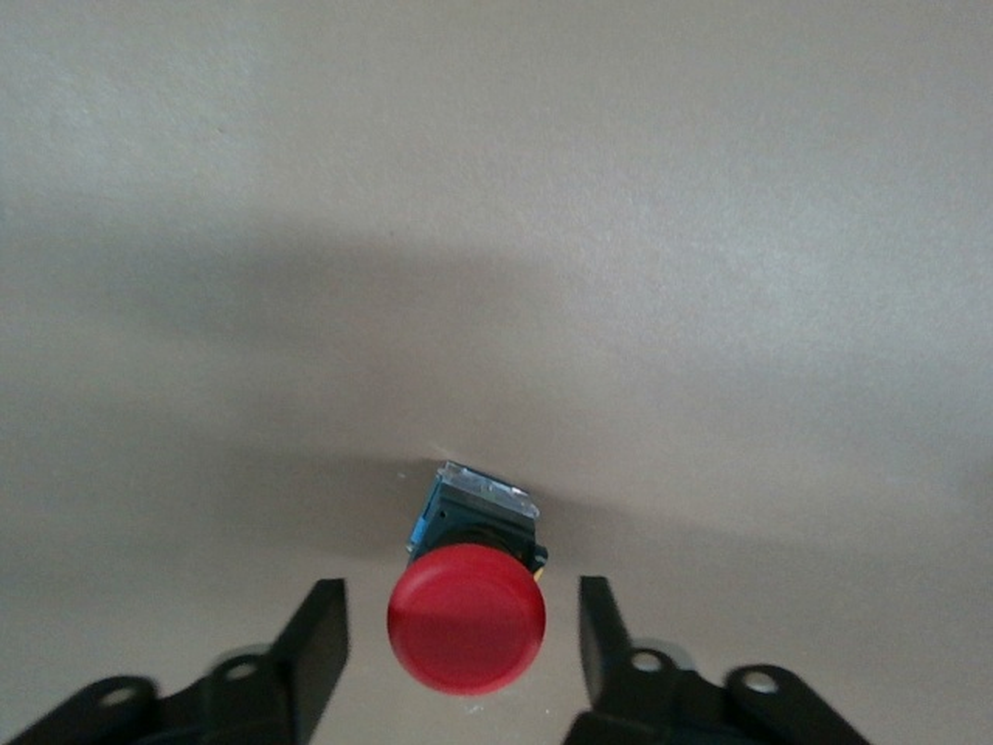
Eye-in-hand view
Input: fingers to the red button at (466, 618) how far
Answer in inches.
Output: about 0.4 in
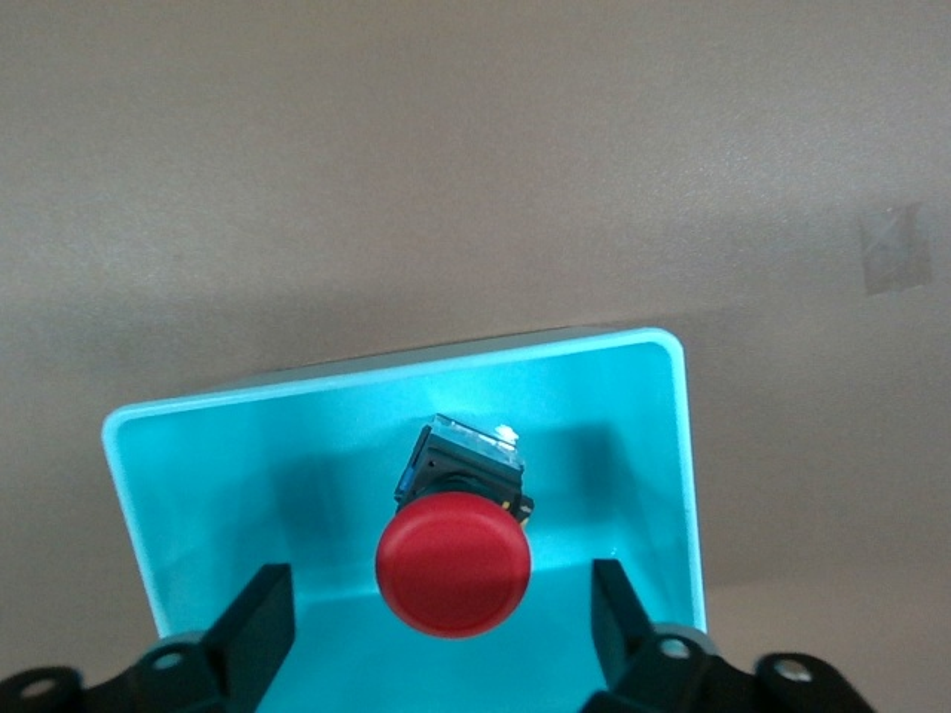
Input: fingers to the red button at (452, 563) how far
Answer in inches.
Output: about 0.7 in
